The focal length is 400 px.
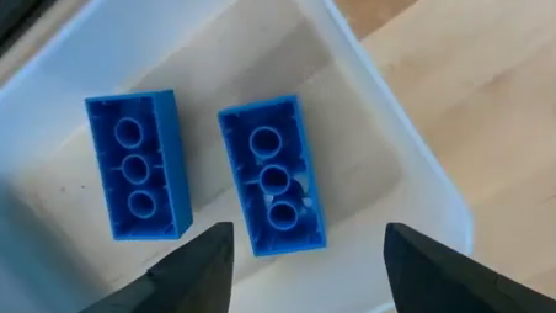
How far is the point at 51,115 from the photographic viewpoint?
0.186m

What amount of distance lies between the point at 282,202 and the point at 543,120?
113 mm

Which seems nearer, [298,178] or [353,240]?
[298,178]

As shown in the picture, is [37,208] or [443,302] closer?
[443,302]

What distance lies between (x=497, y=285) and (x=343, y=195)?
0.377 ft

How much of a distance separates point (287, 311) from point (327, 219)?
0.180 ft

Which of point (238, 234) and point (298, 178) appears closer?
point (298, 178)

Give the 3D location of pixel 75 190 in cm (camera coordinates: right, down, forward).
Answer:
(-10.4, 1.8, 20.5)

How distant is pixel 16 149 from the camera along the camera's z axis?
0.638 ft

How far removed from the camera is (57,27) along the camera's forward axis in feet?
0.609

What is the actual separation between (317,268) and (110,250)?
0.361 feet

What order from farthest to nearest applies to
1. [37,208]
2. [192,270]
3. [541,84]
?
[37,208] > [541,84] > [192,270]

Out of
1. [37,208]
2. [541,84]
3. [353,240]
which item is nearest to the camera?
[541,84]

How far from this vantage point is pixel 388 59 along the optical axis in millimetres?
168

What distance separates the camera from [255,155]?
0.161 m

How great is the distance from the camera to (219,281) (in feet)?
0.281

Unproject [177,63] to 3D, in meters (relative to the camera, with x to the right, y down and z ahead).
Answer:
(-0.045, -0.042, 0.182)

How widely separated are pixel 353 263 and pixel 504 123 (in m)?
0.091

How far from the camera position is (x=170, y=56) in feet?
0.598

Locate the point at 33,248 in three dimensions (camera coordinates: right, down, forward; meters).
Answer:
(-0.128, 0.048, 0.206)

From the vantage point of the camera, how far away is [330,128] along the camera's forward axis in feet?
0.586

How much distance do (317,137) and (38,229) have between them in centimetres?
15.6

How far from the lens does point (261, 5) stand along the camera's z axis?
17.1cm
